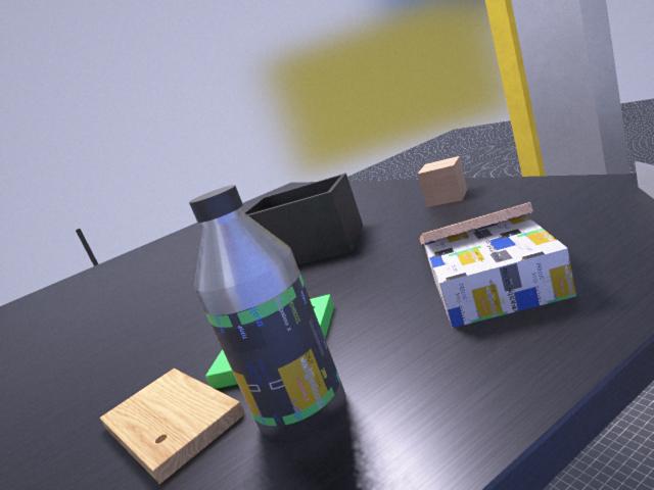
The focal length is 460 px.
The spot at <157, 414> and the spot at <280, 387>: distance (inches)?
Approximately 5.5 inches

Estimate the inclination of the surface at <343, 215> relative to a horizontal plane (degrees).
Approximately 89 deg

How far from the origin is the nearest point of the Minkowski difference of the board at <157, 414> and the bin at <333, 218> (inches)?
Approximately 9.4 inches

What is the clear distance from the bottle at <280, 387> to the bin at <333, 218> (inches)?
Approximately 10.9 inches

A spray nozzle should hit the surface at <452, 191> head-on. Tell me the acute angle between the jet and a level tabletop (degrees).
Approximately 0 deg

